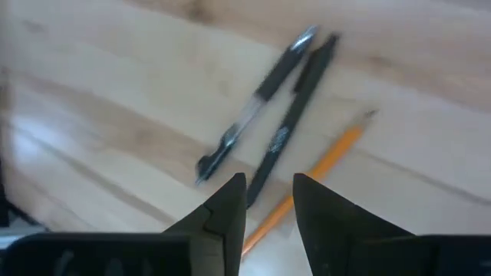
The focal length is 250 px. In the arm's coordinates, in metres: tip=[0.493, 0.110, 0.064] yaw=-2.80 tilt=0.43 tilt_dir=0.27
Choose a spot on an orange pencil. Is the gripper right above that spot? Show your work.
Orange pencil: at (326, 164)
Spot straight below the gripper: (304, 135)
Error right in the image ≈ 0.017 m
Error up in the image ≈ -0.017 m
Image right, in the arm's axes = (cos(yaw), sin(yaw)) = (cos(-2.80), sin(-2.80)) = (-0.942, -0.335)
Image up, in the arm's axes = (-sin(yaw), cos(yaw)) = (0.335, -0.942)
Move = error right × image right + error up × image up = 0.017 × (-0.942, -0.335) + (-0.017) × (0.335, -0.942) = (-0.022, 0.010) m
New position = tip + move = (0.493, 0.110) + (-0.022, 0.010) = (0.471, 0.120) m
Distance to move = √((-0.022)² + 0.010²) = 0.024 m
Lined up (within 0.02 m)? 0.024 ≥ 0.02, so no
